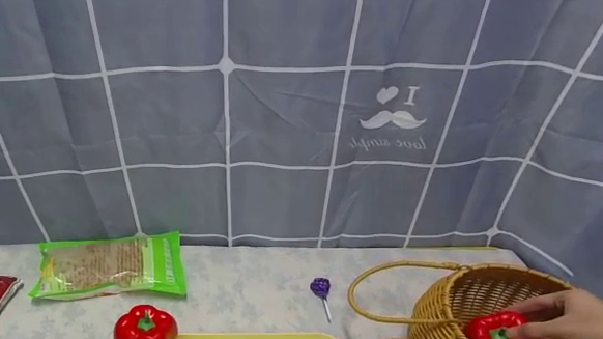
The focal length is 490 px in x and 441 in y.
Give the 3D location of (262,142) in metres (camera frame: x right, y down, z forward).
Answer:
(-0.058, -0.043, 0.720)

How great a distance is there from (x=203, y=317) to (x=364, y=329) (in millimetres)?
237

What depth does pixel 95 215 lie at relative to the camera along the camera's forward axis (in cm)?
74.3

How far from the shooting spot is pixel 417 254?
2.870 feet

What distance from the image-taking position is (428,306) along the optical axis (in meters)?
0.621

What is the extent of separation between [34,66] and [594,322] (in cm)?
68.6

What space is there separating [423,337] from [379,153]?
0.996 ft

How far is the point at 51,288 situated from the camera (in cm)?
65.6

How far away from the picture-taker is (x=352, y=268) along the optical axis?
82.0 cm

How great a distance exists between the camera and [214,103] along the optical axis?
26.50 inches

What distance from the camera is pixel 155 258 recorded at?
28.83 inches

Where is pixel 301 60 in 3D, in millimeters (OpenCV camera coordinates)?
(-3, -153, 653)

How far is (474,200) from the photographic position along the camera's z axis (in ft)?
2.830

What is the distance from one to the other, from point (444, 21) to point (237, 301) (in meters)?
0.498

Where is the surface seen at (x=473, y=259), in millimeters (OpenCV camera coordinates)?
(293, 175, 890)

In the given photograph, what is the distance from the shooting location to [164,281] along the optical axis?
698 mm
